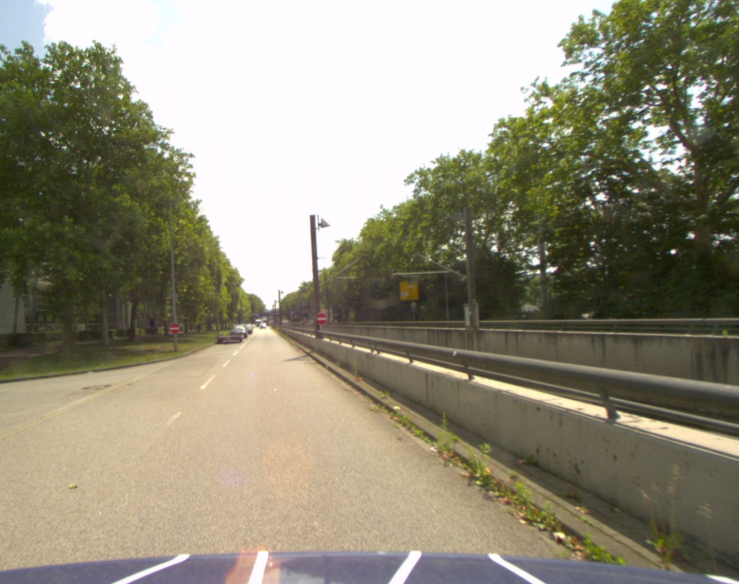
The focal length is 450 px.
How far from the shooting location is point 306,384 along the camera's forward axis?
11847 mm

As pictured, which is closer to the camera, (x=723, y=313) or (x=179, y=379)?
(x=179, y=379)

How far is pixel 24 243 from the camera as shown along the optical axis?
20033 mm

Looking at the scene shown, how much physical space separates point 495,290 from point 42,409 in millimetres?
42185

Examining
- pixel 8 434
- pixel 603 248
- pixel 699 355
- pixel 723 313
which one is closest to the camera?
pixel 8 434

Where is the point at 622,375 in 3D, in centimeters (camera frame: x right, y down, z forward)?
(698, 252, 1502)

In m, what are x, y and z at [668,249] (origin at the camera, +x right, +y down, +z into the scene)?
(16.28, -2.20, 30.86)

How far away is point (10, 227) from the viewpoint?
20.9 m

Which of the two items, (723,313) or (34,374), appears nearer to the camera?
(34,374)

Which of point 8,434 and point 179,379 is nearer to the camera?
point 8,434

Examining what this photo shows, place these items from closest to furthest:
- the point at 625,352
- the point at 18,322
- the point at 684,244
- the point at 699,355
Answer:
the point at 699,355 → the point at 625,352 → the point at 684,244 → the point at 18,322

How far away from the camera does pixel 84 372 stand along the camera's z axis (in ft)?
49.8

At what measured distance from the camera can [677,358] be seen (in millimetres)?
13350

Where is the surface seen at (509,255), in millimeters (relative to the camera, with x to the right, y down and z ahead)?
(14121, -3787, 54425)

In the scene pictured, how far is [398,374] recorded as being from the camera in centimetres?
867

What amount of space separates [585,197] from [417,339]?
46.2ft

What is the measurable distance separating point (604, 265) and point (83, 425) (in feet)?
102

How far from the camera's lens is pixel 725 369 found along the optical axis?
1221 centimetres

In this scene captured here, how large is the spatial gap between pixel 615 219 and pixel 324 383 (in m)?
29.0

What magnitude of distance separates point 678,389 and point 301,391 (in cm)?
950

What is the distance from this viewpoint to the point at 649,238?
2892 cm

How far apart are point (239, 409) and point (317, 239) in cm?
1538

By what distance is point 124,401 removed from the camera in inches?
363
